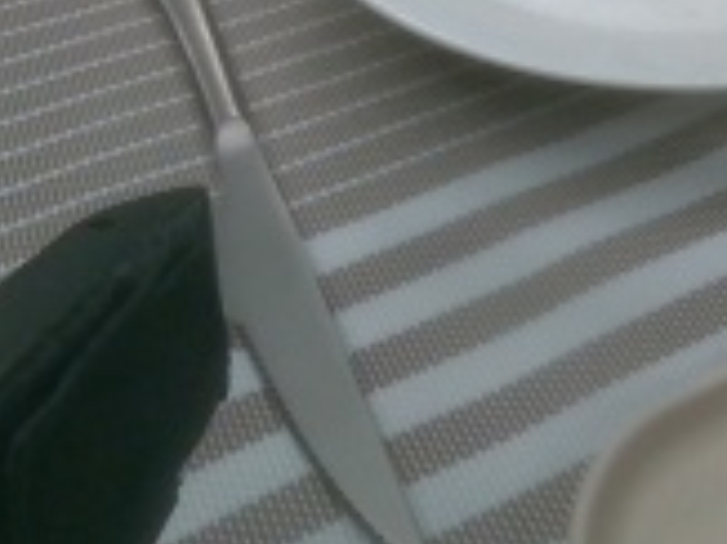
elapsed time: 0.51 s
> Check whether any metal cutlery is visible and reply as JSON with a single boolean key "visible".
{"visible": true}
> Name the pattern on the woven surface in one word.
Stripes
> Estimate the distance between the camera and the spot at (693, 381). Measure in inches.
about 7.1 inches
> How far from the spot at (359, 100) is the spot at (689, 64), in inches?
about 3.5 inches
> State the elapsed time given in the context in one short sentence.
The elapsed time is 0.51 s.
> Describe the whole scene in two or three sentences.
A silver table knife lies on a woven grey-brown surface with pale stripes. The edge of a white, plate-like object shows at the top right, and a beige rounded object is partly visible at the bottom right. A dark, greenish-black object with a folded or ridged look covers the lower left.
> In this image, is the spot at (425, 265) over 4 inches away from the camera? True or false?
true
